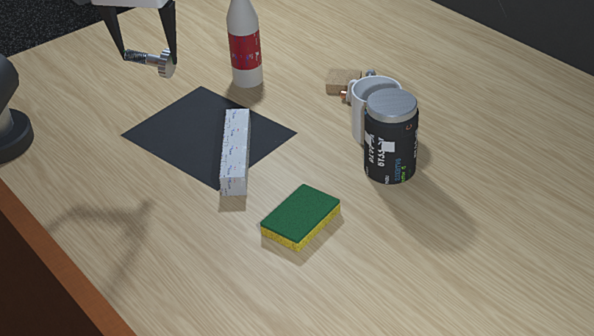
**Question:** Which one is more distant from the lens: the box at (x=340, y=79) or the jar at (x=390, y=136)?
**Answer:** the box

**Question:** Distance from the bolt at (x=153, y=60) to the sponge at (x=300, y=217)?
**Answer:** 35 cm

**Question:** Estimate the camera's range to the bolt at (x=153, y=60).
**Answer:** 134 cm

